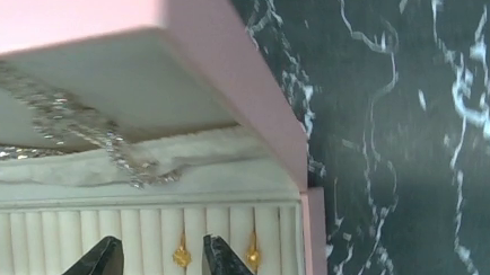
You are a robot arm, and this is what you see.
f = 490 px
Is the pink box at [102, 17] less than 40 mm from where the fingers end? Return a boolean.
False

